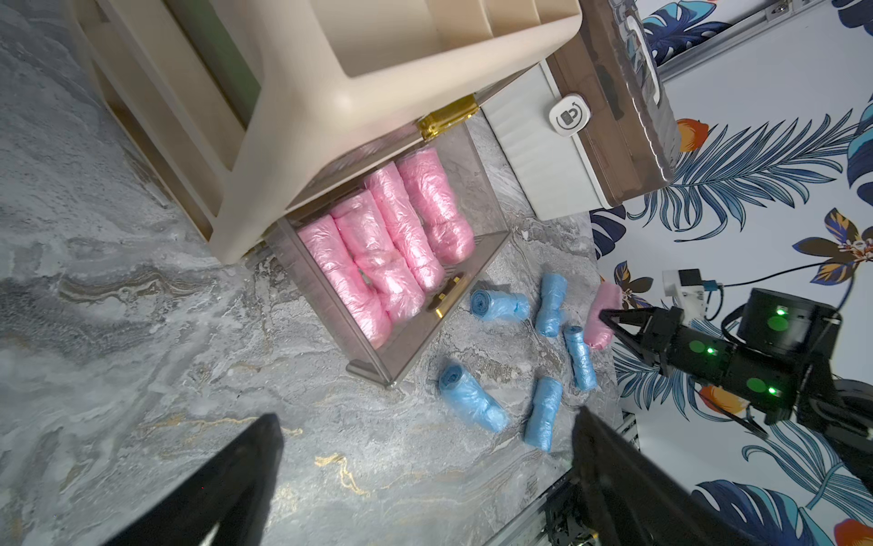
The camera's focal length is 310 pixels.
[request] First claim: the pink roll at (x=319, y=235) is closer to the camera than the blue roll at (x=477, y=408). Second claim: the blue roll at (x=477, y=408) is closer to the camera than the pink roll at (x=319, y=235). Which should be accepted, the second claim or the first claim?
[reply] the first claim
[request] Approaching the pink roll at (x=319, y=235) to sweep it apart from the blue roll at (x=477, y=408): come at it from the right or left, in camera terms?
[reply] right
[request] If someone named the wrong side of the pink roll at (x=319, y=235) for the blue roll at (x=477, y=408) from the camera's view, which side would a correction say: left or right?
[reply] right
[request] With only the camera's flash lighting them and equally reflective surfaces, which should I tell someone will look dimmer, the pink roll at (x=319, y=235) or the blue roll at (x=477, y=408)?
[reply] the blue roll
